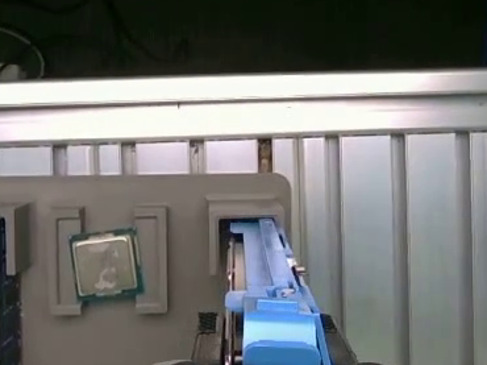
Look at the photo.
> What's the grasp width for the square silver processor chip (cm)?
Roughly 3.3 cm.
